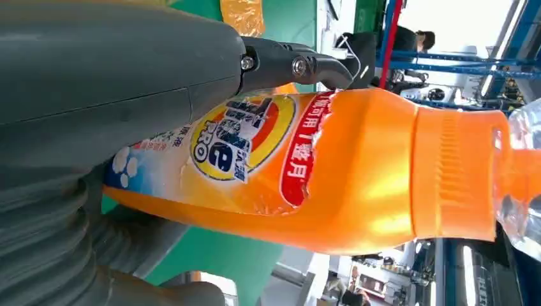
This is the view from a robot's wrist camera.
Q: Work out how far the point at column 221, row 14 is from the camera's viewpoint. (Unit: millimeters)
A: It's 431 mm away.
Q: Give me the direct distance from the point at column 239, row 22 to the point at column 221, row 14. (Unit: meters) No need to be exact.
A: 0.05 m
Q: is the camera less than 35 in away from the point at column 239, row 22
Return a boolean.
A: True
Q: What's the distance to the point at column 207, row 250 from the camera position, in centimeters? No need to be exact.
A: The camera is 50 cm from the point at column 207, row 250.
